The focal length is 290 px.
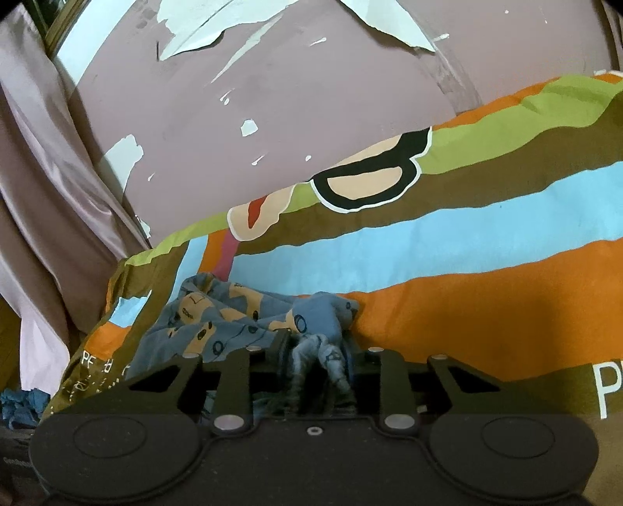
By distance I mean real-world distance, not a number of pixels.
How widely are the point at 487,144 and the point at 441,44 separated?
0.164 meters

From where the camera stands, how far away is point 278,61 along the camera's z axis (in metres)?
0.309

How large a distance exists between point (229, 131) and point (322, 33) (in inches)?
7.68

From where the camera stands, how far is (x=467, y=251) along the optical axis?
0.528 ft

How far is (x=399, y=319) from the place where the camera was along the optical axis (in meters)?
0.155

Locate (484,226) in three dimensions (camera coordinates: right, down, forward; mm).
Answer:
(110, -27, 166)

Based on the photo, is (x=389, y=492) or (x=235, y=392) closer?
(x=389, y=492)

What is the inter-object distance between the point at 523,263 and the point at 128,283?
1.854 ft

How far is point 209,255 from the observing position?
0.361 metres

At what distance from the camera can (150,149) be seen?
418 mm

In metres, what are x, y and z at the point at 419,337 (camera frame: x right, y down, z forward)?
(0.054, 0.036, 0.141)

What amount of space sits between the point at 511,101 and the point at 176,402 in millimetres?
369

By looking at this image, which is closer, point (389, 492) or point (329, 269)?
point (389, 492)

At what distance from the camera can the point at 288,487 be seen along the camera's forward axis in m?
0.038

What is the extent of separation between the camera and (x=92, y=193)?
43.7 centimetres

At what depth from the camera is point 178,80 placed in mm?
336

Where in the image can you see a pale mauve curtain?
[51, 187]

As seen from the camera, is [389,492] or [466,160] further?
[466,160]
